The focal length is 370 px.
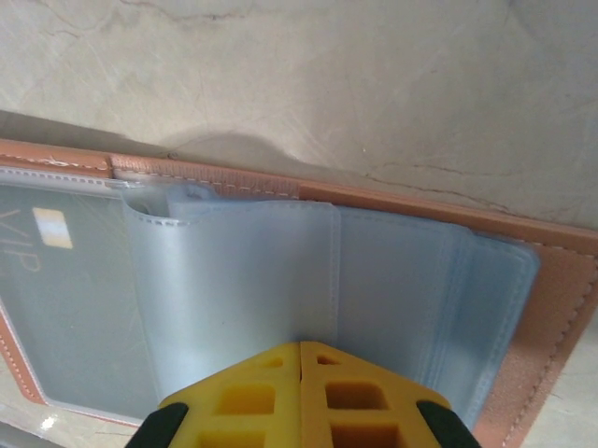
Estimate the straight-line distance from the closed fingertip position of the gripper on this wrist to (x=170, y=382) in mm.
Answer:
39

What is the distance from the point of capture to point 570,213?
0.06 meters

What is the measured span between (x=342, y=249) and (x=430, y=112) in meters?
0.03

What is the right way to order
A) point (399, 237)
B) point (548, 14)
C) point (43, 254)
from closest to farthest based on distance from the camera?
1. point (548, 14)
2. point (399, 237)
3. point (43, 254)

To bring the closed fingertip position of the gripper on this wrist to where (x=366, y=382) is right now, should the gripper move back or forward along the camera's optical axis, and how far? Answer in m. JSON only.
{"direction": "back", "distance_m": 0.022}

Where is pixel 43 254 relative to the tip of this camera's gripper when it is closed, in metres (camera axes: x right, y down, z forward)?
(-0.069, -0.027, 0.005)

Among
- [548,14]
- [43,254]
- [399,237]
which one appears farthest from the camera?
[43,254]

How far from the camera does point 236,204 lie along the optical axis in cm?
7.4

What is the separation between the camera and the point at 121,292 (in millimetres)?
98

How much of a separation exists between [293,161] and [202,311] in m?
0.04

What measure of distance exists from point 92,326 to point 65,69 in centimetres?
7.0

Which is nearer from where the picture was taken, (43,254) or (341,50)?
(341,50)

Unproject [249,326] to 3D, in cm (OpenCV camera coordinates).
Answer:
(-1.1, 2.4, 8.7)

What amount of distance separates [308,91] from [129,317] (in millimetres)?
78

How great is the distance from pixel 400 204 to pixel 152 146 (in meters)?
0.06

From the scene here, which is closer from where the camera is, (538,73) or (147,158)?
(538,73)

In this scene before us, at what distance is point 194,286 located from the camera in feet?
0.27

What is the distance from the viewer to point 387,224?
7.2 cm

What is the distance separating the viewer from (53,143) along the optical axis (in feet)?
0.30

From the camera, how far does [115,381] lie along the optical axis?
118mm

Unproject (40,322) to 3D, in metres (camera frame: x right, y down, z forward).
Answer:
(-0.080, 0.030, 0.114)

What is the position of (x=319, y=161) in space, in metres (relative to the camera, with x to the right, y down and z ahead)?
(0.005, -0.013, 0.073)

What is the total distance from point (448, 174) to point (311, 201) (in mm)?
26

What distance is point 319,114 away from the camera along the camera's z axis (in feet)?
0.23

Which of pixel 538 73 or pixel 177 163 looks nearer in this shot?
pixel 538 73

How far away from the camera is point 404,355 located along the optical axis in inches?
3.41

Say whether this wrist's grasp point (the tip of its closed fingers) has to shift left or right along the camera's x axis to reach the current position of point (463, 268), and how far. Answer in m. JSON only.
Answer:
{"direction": "right", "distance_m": 0.032}
